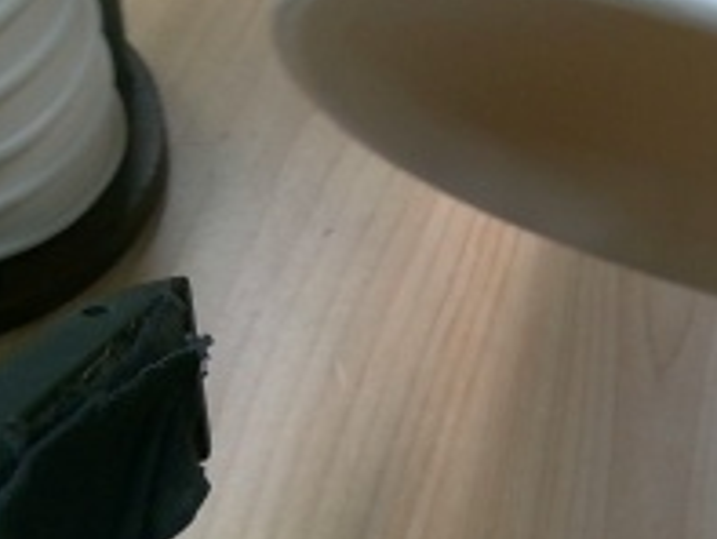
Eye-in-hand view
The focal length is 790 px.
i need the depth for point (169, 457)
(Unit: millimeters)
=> 86 millimeters, roughly.
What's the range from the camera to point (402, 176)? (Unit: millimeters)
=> Roughly 226 millimeters from the viewpoint.
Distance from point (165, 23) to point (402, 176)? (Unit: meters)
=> roughly 0.09 meters
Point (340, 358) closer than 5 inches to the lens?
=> No
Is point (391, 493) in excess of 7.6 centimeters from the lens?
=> Yes
